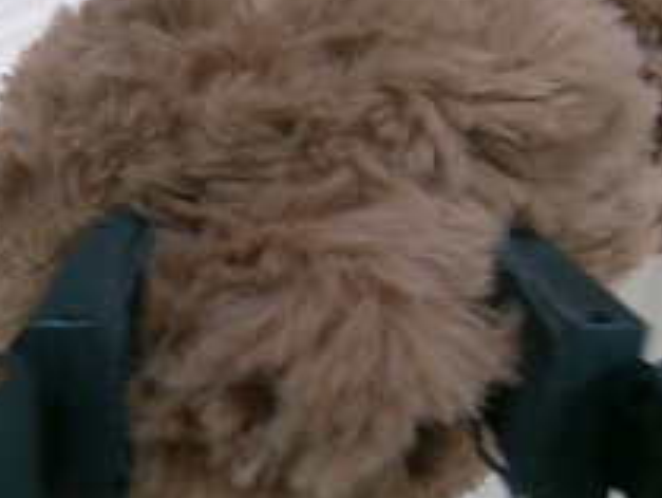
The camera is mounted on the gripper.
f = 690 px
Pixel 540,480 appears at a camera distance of 8 cm.
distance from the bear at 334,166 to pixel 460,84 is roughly 2 cm
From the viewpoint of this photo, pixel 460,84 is 9 cm away.
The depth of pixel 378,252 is 9 cm.
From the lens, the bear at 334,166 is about 9 cm away.
